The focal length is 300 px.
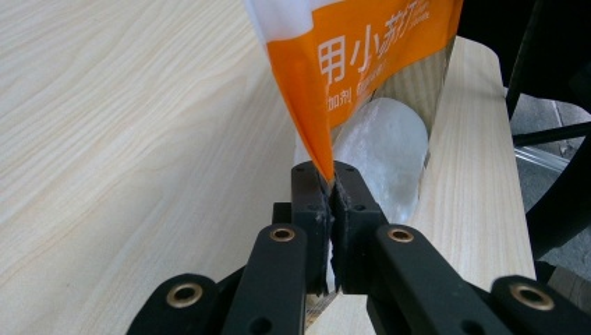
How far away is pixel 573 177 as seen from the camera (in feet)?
1.149

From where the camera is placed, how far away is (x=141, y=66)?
0.246m

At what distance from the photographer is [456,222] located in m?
0.202

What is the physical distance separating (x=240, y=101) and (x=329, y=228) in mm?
177

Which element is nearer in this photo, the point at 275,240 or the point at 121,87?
the point at 275,240

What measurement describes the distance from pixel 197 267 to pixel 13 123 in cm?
15.7

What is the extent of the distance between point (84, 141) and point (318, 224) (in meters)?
0.185

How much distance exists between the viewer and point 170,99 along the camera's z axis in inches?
8.99

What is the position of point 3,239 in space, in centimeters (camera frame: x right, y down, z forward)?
(-14.7, 3.6, 15.2)

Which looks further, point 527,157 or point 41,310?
point 527,157

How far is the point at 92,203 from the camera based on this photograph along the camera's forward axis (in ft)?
0.558

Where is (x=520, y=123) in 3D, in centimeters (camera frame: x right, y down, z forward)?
(99.8, -19.6, 133.2)

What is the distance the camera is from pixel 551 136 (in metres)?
1.152

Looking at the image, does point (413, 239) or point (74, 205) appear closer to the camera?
point (413, 239)

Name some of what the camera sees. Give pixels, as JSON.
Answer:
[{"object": "pouch", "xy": [363, 77]}]

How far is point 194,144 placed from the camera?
8.12 inches

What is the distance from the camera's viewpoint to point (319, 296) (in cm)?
8.6

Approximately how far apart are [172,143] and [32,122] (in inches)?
3.54
